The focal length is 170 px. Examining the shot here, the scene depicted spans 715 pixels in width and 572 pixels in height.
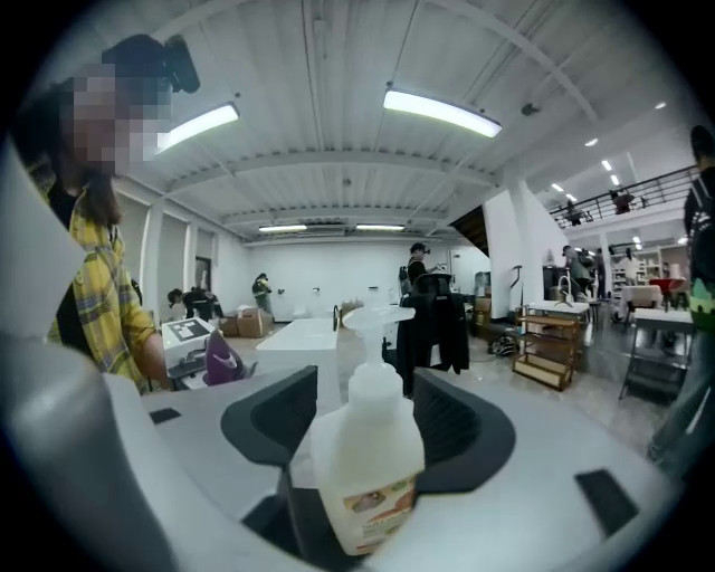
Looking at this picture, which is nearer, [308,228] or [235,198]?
[235,198]

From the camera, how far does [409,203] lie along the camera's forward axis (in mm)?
3576

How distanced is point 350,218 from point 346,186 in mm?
1514

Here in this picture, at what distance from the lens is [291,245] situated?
5.141m

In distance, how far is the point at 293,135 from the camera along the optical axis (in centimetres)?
156.5

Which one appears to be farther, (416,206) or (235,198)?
(416,206)

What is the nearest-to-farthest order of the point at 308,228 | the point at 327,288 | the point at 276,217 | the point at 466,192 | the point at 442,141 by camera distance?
1. the point at 442,141
2. the point at 466,192
3. the point at 276,217
4. the point at 308,228
5. the point at 327,288

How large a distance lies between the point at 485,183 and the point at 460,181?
1.572 feet

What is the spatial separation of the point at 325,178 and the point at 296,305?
3961 millimetres

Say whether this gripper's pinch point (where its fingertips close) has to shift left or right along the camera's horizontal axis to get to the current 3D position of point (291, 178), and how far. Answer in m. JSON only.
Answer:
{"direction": "left", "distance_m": 1.185}

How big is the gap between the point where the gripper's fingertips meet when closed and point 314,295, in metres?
5.401

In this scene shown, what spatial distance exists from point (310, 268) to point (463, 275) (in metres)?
5.113

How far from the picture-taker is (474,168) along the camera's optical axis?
2.119 m

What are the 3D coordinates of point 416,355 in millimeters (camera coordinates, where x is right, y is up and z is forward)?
(380, -479, 1095)

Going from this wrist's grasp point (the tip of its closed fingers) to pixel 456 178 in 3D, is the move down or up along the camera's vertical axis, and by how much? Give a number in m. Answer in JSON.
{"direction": "up", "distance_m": 1.786}

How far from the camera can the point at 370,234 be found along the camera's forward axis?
5.008 meters

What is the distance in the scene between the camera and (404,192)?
10.161 feet

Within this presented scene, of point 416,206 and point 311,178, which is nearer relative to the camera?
point 311,178

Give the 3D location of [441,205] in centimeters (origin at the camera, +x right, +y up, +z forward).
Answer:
(190.5, 194.6, 355.5)

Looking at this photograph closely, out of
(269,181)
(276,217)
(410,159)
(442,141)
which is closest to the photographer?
(442,141)

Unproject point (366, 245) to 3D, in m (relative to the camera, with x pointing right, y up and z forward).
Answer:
(0.178, 1.343, 5.326)

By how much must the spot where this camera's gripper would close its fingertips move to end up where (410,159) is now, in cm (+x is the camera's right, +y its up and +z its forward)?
(71.6, 190.1, 194.0)

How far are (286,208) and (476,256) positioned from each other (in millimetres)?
6099

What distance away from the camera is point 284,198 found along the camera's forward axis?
3054mm

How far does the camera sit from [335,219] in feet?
14.405

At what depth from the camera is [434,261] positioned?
5.121 m

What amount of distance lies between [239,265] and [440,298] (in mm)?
5633
